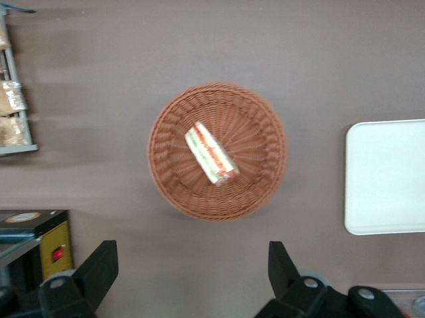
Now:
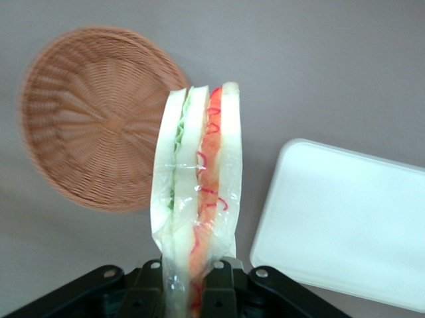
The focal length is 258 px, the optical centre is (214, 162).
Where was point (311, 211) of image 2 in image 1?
[381, 175]
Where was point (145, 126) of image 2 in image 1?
[240, 147]
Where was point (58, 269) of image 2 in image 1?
[193, 283]
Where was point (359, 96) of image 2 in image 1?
[391, 78]
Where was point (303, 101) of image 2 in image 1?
[350, 94]
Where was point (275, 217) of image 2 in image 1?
[355, 188]
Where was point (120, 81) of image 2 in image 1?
[212, 120]
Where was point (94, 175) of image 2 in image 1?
[208, 197]
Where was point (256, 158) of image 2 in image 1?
[327, 147]
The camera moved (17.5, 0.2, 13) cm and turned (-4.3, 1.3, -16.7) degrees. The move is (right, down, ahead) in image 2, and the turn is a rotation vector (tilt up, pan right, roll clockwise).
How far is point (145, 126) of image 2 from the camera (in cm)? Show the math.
In image 1: (240, 147)
Lens distortion: small
With the camera's turn undone = (240, 147) rotated by (4.3, -1.3, 16.7) degrees = (240, 135)
Disparity in x = 240 − 145 = 95 px
Pixels from centre = 240 − 214 = 26 px
Depth = (focal length × move right − pixels from centre × move ahead) ÷ disparity = (258 × 17.5 − 26 × 13) ÷ 95 = (4515 − 338) ÷ 95 = 4177 ÷ 95 = 44.0 cm
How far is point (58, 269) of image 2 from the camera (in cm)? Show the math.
In image 1: (193, 283)
Lens distortion: small
With the camera's turn undone = (193, 283) rotated by (4.3, -1.3, 16.7) degrees = (158, 249)
Disparity in x = 158 − 58 = 100 px
Pixels from centre = 158 − 214 = -56 px
Depth = (focal length × move right − pixels from centre × move ahead) ÷ disparity = (258 × 17.5 − (-56) × 13) ÷ 100 = (4515 − (-728)) ÷ 100 = 5243 ÷ 100 = 52.4 cm
